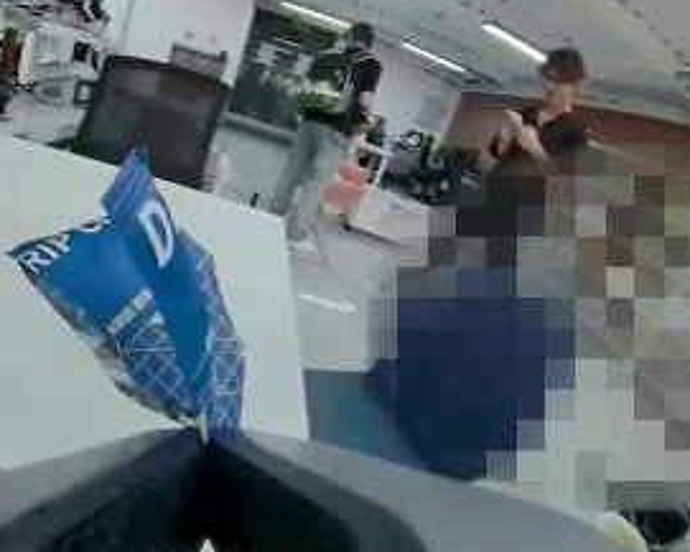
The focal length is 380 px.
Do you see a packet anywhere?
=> yes
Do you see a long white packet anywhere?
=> no
